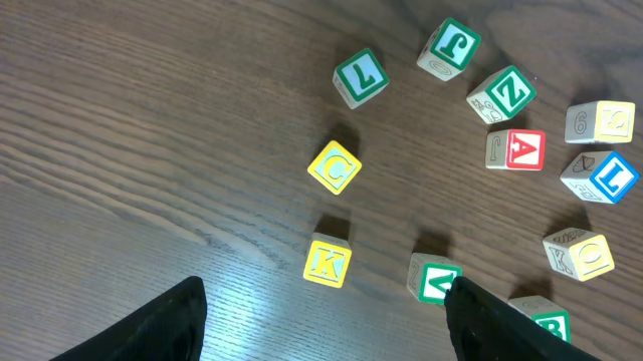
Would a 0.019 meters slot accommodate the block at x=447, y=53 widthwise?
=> No.
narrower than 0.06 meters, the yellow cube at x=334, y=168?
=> Yes.
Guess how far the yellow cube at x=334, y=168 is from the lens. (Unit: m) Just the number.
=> 0.239
